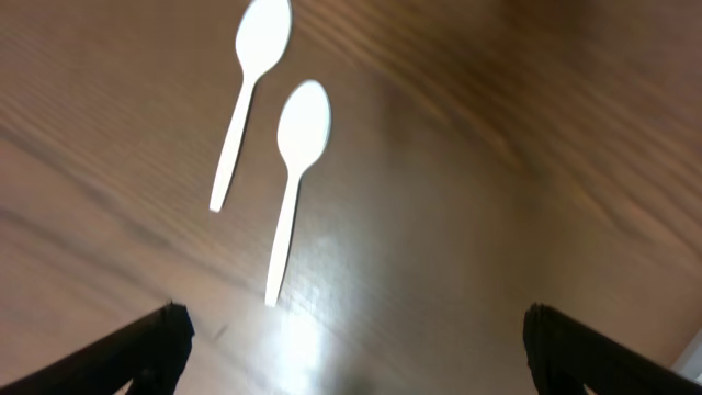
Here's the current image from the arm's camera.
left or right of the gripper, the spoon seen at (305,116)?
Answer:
Left.
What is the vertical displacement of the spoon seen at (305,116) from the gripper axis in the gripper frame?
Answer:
Up 1.0cm.
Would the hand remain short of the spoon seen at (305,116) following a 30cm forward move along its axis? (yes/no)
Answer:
No.
